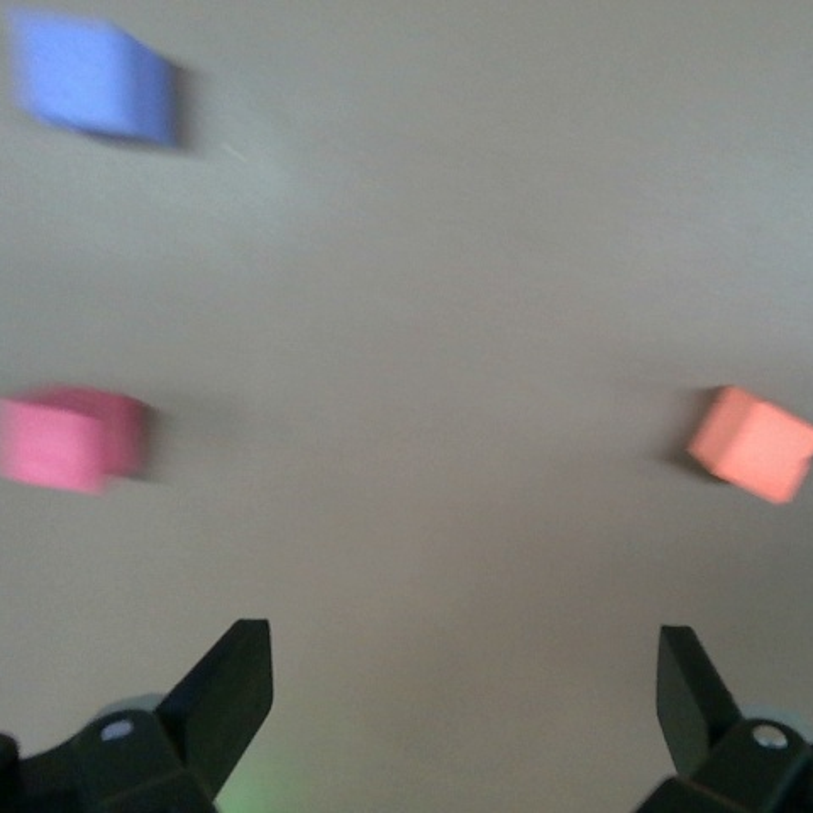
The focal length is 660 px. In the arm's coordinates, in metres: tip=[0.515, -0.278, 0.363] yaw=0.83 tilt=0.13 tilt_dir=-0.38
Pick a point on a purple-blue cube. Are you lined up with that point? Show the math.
Purple-blue cube: pixel (95, 77)
Spot straight below the gripper: (473, 397)
Offset right in the image: about -0.230 m
Offset up in the image: about 0.222 m
Image right, in the arm's axes = (cos(yaw), sin(yaw)) = (cos(0.83), sin(0.83)) = (0.675, 0.738)
Image up, in the arm's axes = (-sin(yaw), cos(yaw)) = (-0.738, 0.675)
Move = offset right * image right + offset up * image up = -0.230 * (0.675, 0.738) + 0.222 * (-0.738, 0.675) = (-0.319, -0.020) m
New position = tip + move = (0.515, -0.278) + (-0.319, -0.020) = (0.196, -0.298) m
Distance to move = sqrt((-0.319)^2 + (-0.020)^2) = 0.320 m
Lined up (within 0.02 m)? 0.320 >= 0.02, so no
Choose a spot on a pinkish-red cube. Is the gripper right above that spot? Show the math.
Pinkish-red cube: pixel (68, 439)
Spot straight below the gripper: (473, 397)
Offset right in the image: about -0.289 m
Offset up in the image: about -0.013 m
Image right, in the arm's axes = (cos(yaw), sin(yaw)) = (cos(0.83), sin(0.83)) = (0.675, 0.738)
Image up, in the arm's axes = (-sin(yaw), cos(yaw)) = (-0.738, 0.675)
Move = offset right * image right + offset up * image up = -0.289 * (0.675, 0.738) + (-0.013) * (-0.738, 0.675) = (-0.185, -0.222) m
New position = tip + move = (0.515, -0.278) + (-0.185, -0.222) = (0.330, -0.500) m
Distance to move = sqrt((-0.185)^2 + (-0.222)^2) = 0.289 m
Lined up (within 0.02 m)? 0.289 >= 0.02, so no
